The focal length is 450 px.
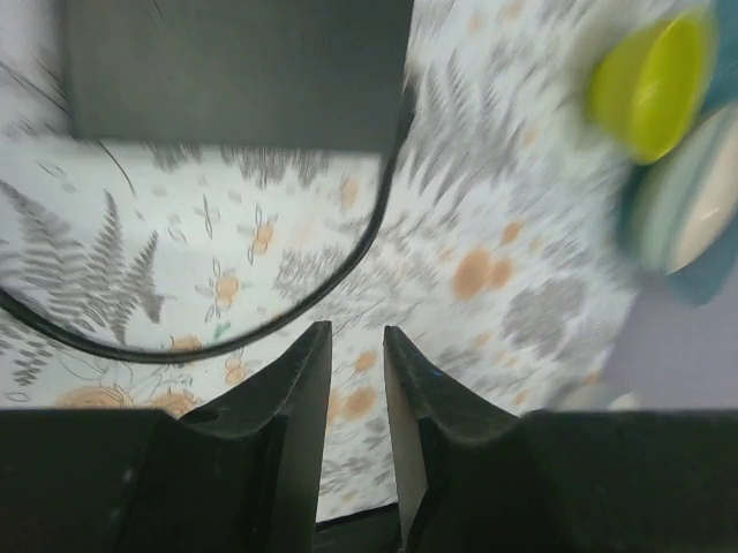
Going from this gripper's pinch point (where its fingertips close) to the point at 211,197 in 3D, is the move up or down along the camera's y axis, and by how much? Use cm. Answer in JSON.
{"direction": "up", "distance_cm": 5.9}

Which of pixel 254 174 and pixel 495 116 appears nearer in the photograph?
pixel 254 174

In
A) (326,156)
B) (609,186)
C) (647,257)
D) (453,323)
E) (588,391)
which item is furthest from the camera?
(588,391)

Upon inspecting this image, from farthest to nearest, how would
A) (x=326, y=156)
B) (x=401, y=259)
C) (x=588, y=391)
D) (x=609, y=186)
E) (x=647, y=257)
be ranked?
1. (x=588, y=391)
2. (x=647, y=257)
3. (x=609, y=186)
4. (x=401, y=259)
5. (x=326, y=156)

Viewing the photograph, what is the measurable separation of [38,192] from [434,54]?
0.219m

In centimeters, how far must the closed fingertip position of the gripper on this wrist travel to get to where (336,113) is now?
12.1

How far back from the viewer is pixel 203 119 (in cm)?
18.5

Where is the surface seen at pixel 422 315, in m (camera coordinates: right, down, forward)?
(0.048, 0.026, 0.346)

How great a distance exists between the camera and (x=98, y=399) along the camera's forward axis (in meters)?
0.227

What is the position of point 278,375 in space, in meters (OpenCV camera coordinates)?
(-0.018, 0.021, 0.099)

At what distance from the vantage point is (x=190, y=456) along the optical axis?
0.040 metres

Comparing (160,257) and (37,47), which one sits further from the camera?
(160,257)

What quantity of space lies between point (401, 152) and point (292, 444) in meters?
0.235

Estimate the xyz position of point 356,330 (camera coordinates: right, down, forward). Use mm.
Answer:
(-2, 34, 312)

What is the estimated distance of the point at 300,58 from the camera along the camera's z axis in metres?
0.199

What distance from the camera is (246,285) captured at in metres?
0.252

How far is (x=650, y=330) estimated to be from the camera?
2.077 ft

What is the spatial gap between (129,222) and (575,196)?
1.207ft

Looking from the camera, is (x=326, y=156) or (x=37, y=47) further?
(x=326, y=156)

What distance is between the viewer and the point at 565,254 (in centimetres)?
43.5

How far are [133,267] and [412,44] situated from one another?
0.194 m

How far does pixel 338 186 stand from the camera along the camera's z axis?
26.3 centimetres

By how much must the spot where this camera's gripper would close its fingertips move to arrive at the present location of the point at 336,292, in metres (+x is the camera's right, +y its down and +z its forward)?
(-0.014, -0.011, 0.141)

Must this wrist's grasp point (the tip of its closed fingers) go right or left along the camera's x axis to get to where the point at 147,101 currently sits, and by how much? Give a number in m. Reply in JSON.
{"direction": "left", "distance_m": 0.080}

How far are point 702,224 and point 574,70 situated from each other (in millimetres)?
291

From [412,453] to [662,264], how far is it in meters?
0.530

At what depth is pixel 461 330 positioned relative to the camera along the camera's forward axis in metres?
0.382
